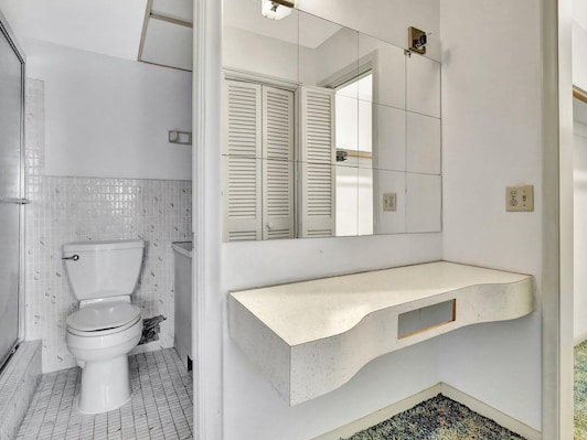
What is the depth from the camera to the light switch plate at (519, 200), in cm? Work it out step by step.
Edges: (505, 198), (534, 198)
Actual size parallel to the image plane ≈ 13.2 cm
Size in pixels = 534 - 505 = 29 px
Focal length ≈ 310 px
Distance = focal length × actual size / size in pixels = 310 × 13.2 / 29 = 141.1 cm
